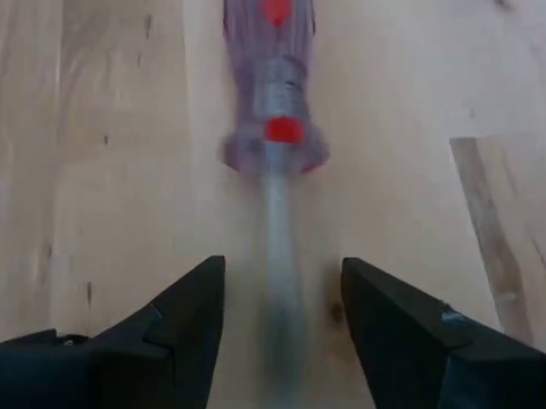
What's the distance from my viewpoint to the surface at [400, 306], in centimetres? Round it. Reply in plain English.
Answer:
The surface at [400, 306] appears at a camera distance of 8 cm.
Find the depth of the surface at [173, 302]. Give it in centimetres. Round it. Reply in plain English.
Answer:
Relative to the camera, the surface at [173, 302] sits at a depth of 7 cm.
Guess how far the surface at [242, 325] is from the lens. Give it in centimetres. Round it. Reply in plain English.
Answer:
Relative to the camera, the surface at [242, 325] sits at a depth of 11 cm.
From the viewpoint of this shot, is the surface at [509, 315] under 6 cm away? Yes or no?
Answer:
no
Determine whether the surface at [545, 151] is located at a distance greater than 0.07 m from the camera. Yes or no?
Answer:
yes
